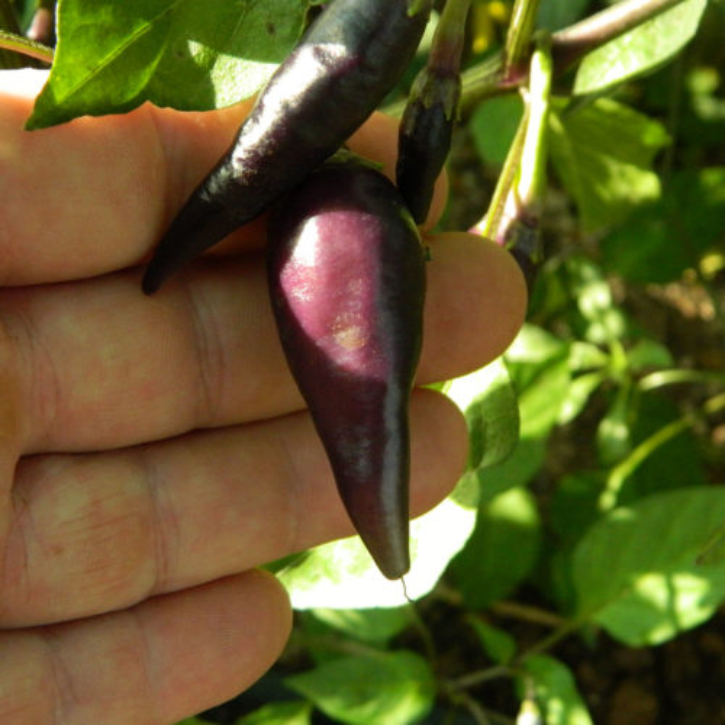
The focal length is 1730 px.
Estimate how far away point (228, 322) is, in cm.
23.4
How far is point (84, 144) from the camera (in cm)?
22.0
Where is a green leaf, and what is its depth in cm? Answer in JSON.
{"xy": [363, 576], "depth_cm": 24.3}
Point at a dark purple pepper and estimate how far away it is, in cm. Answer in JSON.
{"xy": [353, 335], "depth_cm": 20.1}
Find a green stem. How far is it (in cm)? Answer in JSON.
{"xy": [535, 128], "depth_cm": 22.7}
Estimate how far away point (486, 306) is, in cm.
23.1
